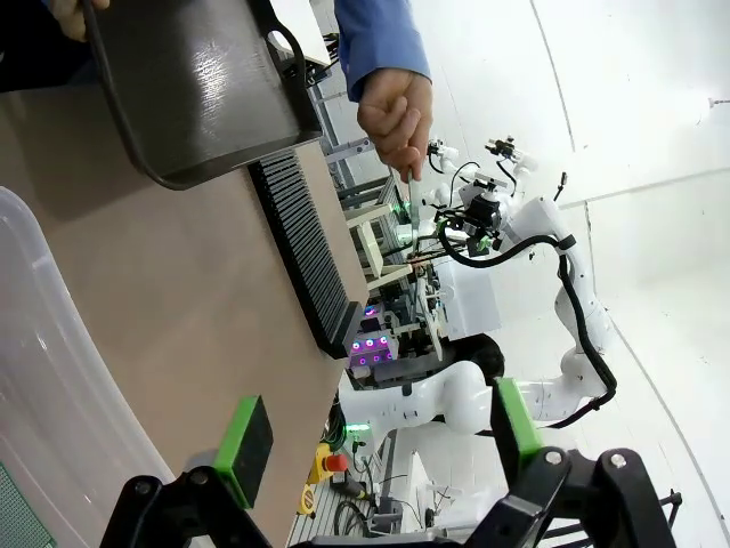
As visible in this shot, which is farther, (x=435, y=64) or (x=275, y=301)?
(x=435, y=64)

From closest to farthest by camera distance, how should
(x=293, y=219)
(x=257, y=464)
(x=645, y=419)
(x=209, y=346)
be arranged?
(x=257, y=464)
(x=209, y=346)
(x=293, y=219)
(x=645, y=419)

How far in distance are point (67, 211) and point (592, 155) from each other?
4.71 metres

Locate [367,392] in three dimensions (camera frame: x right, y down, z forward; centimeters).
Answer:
(0.9, 29.6, 107.0)

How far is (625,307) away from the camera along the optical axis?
4321 millimetres

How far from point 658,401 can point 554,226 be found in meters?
3.19

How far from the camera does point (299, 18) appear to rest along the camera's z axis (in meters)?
1.12

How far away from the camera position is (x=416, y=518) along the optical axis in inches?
46.26

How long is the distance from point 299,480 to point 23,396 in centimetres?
43.0

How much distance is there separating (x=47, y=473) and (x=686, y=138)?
5.49 metres

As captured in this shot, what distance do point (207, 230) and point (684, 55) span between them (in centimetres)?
520.4

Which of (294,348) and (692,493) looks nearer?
(294,348)

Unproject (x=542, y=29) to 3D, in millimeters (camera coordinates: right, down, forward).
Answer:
(1786, -2520, 3356)

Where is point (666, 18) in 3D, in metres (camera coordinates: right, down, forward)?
(3.310, -2.861, 2.969)

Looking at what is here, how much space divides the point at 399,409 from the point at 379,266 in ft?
4.34

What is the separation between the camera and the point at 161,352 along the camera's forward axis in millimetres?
372

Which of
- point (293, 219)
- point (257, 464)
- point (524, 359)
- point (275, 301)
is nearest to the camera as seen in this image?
point (257, 464)

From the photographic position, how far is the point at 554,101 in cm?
369.4

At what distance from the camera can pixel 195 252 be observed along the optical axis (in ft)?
1.52

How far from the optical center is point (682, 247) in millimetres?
4182

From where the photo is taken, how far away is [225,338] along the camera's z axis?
484 mm

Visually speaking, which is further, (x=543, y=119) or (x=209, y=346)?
(x=543, y=119)

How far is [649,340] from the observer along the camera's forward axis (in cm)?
364.5
